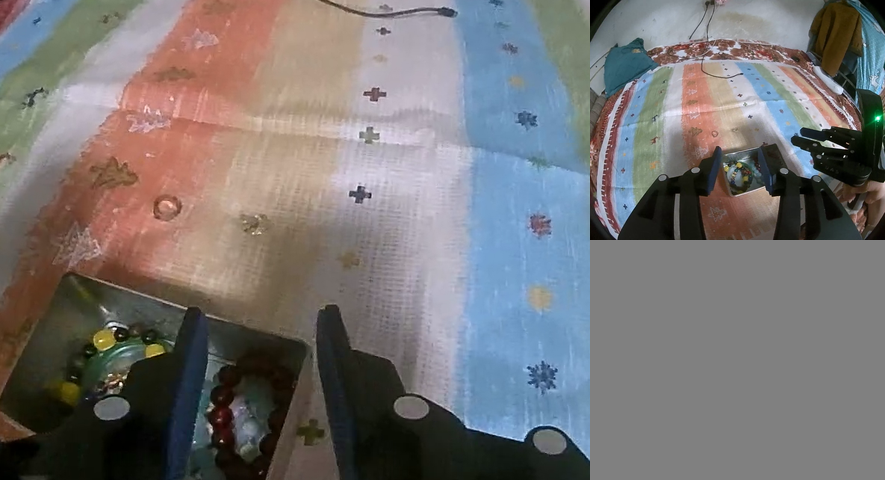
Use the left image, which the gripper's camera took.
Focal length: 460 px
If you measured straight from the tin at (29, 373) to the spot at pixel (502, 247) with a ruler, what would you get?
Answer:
30.9 cm
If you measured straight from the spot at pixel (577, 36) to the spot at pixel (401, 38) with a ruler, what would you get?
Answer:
25.2 cm
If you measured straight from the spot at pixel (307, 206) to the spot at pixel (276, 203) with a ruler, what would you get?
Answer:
2.2 cm
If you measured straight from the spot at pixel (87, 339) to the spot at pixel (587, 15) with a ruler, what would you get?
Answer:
69.5 cm
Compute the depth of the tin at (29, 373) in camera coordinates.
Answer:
20.8 cm
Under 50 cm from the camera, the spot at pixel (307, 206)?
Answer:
Yes
